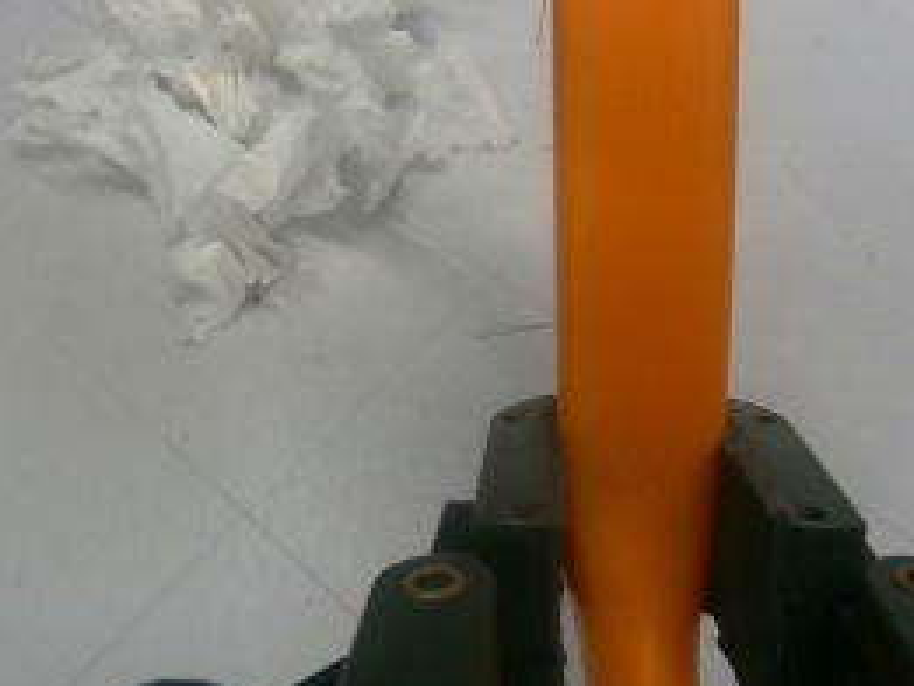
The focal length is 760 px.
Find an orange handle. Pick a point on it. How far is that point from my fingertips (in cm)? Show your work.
Where the fingertips would meet: at (626, 463), depth ≈ 11.2 cm
Orange handle: at (646, 50), depth ≈ 8.2 cm
Ahead = object depth - fingertip depth = 8.2 - 11.2 = -3.0 cm
Right of the fingertips ≈ 0.0 cm
Down from the fingertips ≈ -4.7 cm
Straight-line distance = √(ahead² + right² + down²) = √((-3.0)² + 0.0² + (-4.7)²) = 5.6 cm
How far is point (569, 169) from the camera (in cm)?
8.7
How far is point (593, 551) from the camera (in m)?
0.094
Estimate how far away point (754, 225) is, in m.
0.221
